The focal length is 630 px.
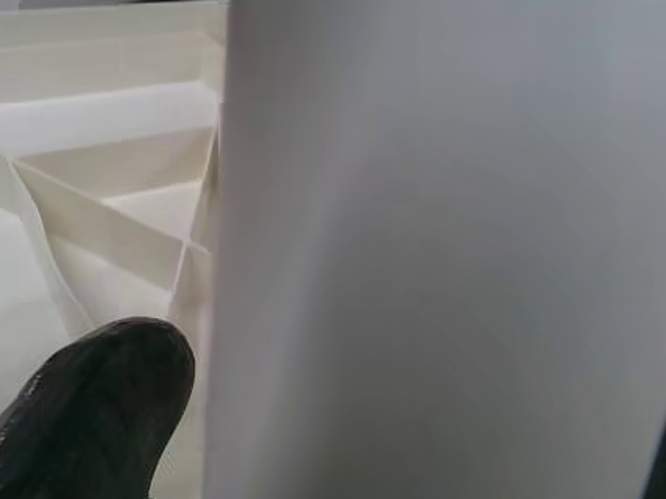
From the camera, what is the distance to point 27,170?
10.25 inches

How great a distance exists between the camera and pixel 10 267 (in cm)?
23.1

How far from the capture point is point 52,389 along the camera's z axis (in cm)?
6.9

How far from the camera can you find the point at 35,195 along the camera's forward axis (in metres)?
0.259

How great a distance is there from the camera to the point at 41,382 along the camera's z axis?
72mm

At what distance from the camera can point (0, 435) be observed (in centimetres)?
6.2

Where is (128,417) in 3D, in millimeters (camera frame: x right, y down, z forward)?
(-24, 20, 74)

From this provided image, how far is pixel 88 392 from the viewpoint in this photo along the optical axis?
0.232ft

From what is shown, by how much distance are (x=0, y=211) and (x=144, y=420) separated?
21.6 cm

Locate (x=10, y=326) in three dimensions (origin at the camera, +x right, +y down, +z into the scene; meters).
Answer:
(-0.106, 0.025, 0.207)

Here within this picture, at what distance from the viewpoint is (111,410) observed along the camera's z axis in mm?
72

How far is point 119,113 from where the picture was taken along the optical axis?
345mm

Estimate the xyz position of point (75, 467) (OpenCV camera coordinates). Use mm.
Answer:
(-26, 22, 63)
